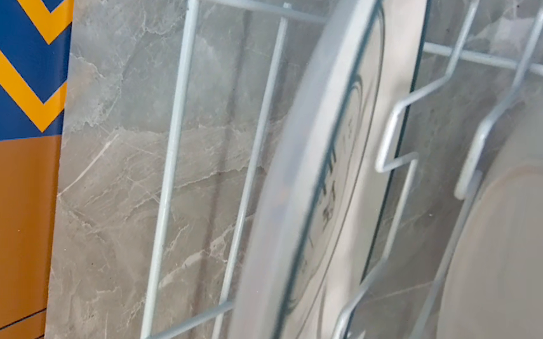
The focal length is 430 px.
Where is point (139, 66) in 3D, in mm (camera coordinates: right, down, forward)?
(-108, -77, 329)

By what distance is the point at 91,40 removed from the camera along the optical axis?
35.5 centimetres

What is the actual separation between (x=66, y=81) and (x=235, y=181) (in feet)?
0.773

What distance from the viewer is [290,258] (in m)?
0.066

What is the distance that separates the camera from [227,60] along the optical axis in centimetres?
28.5

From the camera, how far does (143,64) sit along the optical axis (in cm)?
32.7

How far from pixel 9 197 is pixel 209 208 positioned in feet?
0.767

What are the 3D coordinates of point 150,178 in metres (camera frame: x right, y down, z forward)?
(-0.101, 0.006, 0.340)

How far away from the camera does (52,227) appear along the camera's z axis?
0.459 metres

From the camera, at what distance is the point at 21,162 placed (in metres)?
0.401

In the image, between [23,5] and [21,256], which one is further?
[21,256]

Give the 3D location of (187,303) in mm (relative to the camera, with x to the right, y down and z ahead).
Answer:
(-69, 98, 337)

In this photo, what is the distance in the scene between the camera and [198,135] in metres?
0.307

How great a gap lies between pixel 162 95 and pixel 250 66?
0.083m

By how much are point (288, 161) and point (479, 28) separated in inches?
7.07

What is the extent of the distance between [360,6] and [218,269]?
0.265 metres

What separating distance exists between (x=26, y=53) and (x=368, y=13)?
0.390m

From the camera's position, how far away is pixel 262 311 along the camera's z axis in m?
0.067

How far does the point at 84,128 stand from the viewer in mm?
376
